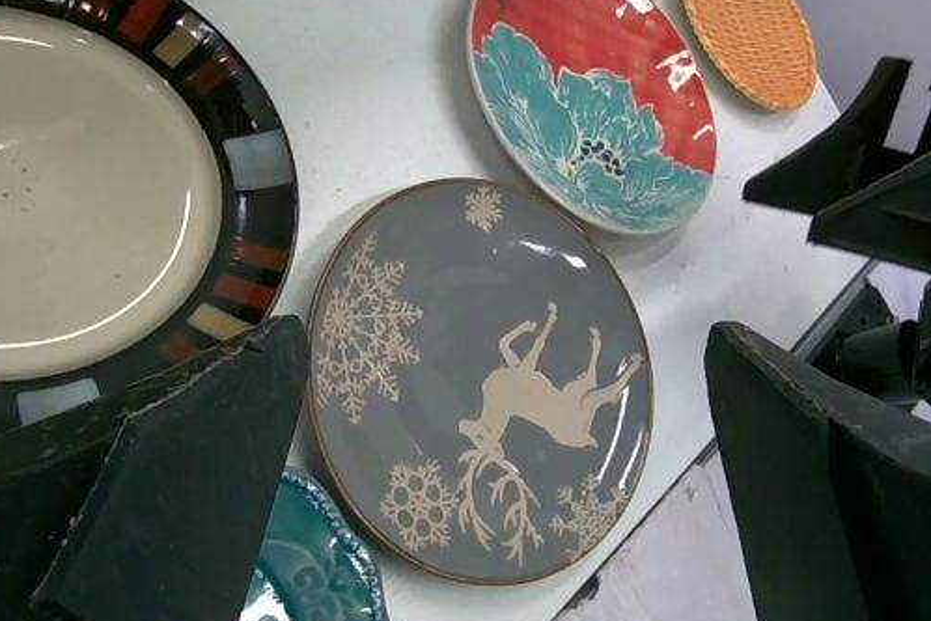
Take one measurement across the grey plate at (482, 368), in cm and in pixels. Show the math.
Physical span ≈ 20.9 cm
Edges: (481, 181), (481, 582)
Span in pixels = 582 - 181 = 401 px
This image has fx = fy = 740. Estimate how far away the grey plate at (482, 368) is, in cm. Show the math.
Distance = focal length * physical span / span in pixels = 740 * 20.9 / 401 = 38.6 cm
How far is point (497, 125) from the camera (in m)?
0.428
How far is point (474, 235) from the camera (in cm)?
41.2
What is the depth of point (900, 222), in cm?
33.5
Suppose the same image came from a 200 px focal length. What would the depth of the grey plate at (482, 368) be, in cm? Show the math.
Distance = focal length * physical span / span in pixels = 200 * 20.9 / 401 = 10.4 cm
